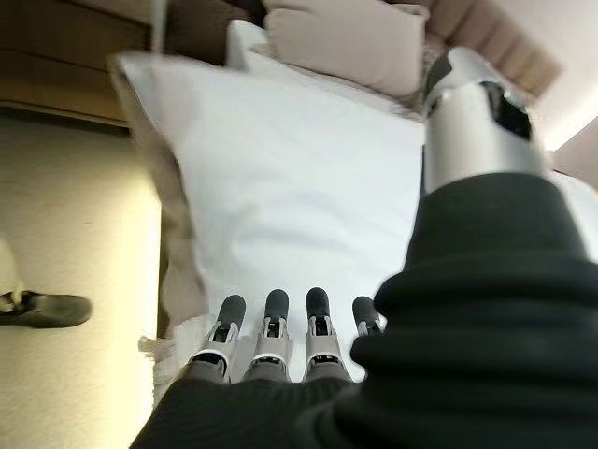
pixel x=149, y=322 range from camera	58.6 centimeters.
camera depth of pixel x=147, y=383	51.8 centimeters.
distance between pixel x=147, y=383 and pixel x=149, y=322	11.7 centimeters.
